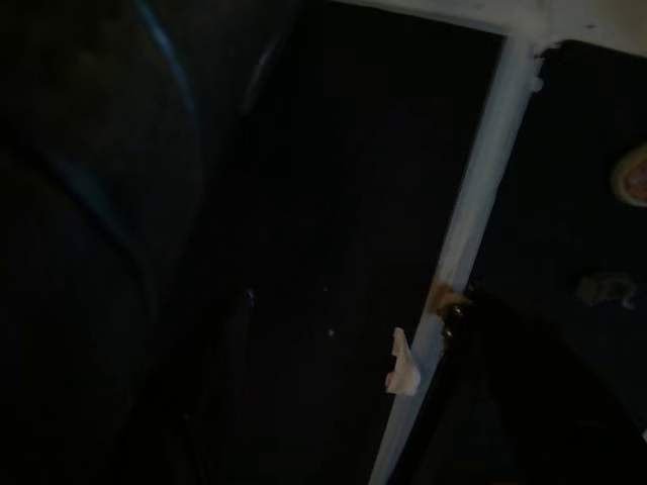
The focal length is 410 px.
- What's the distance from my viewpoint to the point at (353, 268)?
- ~524 millimetres.
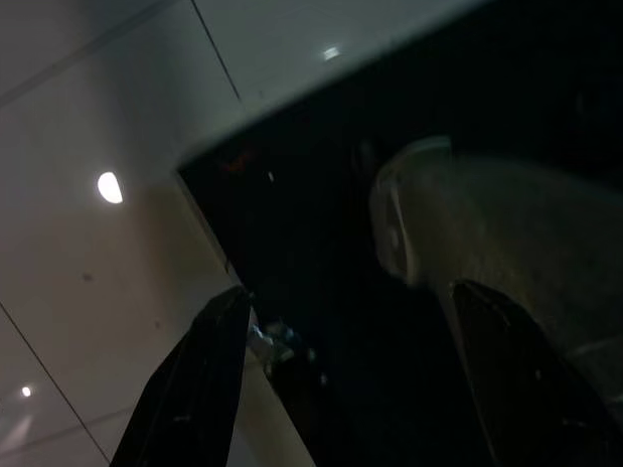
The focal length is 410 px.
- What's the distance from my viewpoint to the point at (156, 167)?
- ~671 millimetres.
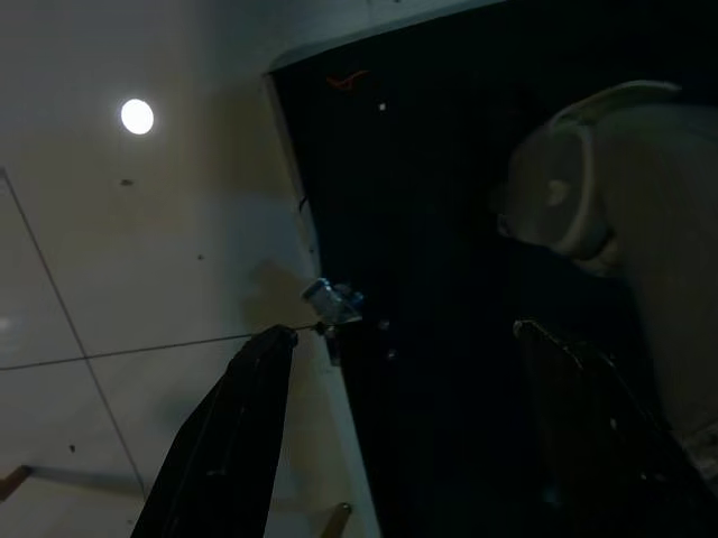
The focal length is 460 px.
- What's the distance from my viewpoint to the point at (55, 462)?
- ~878 millimetres.
